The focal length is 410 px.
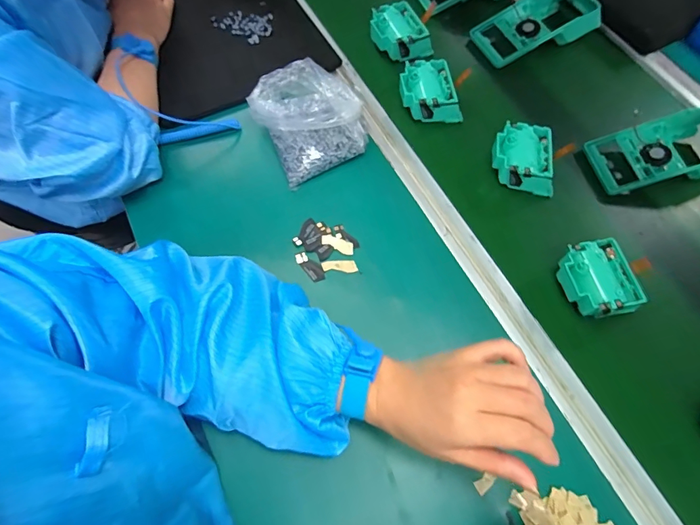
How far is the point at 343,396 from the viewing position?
13.22 inches

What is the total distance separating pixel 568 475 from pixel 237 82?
1.998 ft

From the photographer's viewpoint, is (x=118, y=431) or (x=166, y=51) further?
(x=166, y=51)

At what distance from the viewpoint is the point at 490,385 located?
0.938ft

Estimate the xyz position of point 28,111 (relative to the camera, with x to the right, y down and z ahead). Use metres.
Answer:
(-0.273, -0.129, 0.358)

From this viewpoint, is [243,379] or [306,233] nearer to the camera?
[243,379]

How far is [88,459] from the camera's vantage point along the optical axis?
0.246m

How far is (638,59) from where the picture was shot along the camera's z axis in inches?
24.10

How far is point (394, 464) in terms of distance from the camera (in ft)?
1.182

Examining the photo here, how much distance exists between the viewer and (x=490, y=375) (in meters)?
0.290

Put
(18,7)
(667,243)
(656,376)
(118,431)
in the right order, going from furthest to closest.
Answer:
(667,243)
(656,376)
(18,7)
(118,431)

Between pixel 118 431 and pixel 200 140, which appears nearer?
pixel 118 431

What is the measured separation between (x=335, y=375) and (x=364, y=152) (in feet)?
0.930

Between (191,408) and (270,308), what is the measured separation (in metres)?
0.103

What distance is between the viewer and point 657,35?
0.627 m

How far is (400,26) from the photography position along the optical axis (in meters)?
0.581

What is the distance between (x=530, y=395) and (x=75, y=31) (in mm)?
564

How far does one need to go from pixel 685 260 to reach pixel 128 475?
61.2 centimetres

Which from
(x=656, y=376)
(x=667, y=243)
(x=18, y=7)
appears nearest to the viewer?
(x=18, y=7)

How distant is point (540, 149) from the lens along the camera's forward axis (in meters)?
0.479

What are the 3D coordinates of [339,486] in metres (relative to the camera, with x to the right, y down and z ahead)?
(-0.008, 0.198, 0.360)

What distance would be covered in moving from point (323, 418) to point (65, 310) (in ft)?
0.647

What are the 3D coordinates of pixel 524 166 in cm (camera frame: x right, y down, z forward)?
(20.3, -11.2, 46.3)
